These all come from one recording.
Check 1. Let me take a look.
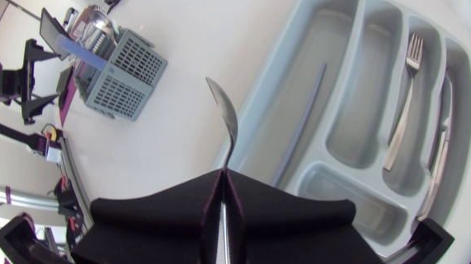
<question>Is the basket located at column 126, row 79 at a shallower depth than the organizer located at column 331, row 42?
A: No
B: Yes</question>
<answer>A: No</answer>
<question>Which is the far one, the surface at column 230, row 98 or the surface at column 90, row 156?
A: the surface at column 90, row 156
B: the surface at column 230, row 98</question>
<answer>A: the surface at column 90, row 156</answer>
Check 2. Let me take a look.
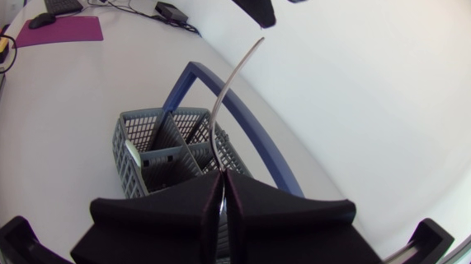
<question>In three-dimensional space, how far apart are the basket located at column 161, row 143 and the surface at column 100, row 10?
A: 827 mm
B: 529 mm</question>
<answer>A: 827 mm</answer>
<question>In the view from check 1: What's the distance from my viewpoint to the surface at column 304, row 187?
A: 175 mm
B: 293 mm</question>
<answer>A: 175 mm</answer>
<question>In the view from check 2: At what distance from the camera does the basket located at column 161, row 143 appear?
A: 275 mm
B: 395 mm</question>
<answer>A: 275 mm</answer>
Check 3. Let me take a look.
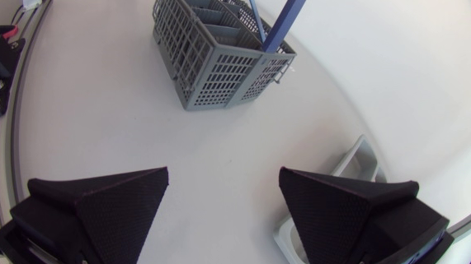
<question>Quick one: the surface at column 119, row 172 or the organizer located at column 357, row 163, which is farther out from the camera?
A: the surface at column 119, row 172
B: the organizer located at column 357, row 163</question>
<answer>B: the organizer located at column 357, row 163</answer>
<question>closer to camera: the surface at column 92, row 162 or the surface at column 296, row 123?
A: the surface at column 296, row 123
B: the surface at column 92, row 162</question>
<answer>B: the surface at column 92, row 162</answer>
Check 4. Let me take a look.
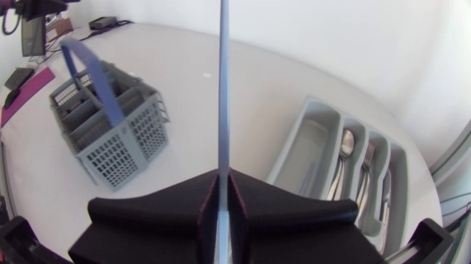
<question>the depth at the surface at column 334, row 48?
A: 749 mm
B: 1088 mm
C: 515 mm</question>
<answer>C: 515 mm</answer>
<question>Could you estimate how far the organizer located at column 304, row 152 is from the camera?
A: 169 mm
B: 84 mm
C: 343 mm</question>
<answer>C: 343 mm</answer>
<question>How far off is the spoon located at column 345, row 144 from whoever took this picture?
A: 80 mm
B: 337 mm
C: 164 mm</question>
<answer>B: 337 mm</answer>
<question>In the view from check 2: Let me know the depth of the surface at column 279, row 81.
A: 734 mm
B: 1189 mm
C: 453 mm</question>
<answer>A: 734 mm</answer>
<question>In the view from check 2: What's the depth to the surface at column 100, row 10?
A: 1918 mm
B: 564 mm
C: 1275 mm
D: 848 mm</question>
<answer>B: 564 mm</answer>
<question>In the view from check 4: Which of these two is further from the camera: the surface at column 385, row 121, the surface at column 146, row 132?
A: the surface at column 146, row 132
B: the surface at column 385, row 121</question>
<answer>B: the surface at column 385, row 121</answer>
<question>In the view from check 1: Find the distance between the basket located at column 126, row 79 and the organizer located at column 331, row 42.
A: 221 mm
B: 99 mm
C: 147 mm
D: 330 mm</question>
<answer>D: 330 mm</answer>
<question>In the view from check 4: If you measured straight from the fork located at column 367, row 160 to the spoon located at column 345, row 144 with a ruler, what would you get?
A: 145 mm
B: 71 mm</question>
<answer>B: 71 mm</answer>
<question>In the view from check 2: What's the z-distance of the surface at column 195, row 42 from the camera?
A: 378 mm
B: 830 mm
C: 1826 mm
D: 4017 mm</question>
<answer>B: 830 mm</answer>
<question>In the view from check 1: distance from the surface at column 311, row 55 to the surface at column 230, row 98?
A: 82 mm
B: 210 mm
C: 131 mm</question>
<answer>C: 131 mm</answer>
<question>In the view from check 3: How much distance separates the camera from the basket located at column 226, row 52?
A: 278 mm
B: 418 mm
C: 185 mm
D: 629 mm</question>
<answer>C: 185 mm</answer>
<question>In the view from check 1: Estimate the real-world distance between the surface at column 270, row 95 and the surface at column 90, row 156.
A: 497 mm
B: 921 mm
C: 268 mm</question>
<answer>A: 497 mm</answer>
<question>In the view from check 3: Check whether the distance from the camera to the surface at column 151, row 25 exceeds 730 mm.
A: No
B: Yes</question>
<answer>A: No</answer>
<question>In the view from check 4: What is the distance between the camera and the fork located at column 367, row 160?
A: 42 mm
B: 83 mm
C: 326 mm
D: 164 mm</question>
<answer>C: 326 mm</answer>
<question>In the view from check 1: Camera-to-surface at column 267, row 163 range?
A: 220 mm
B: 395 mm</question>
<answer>A: 220 mm</answer>
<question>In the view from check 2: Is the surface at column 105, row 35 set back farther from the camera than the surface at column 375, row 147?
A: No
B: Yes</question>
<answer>A: No</answer>
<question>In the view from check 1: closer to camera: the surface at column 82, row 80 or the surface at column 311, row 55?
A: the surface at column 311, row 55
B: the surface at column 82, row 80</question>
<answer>A: the surface at column 311, row 55</answer>
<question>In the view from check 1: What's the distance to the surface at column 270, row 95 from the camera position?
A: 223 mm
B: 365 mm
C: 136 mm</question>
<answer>A: 223 mm</answer>
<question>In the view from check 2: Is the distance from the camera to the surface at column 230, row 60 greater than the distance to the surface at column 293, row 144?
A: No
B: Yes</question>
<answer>B: Yes</answer>
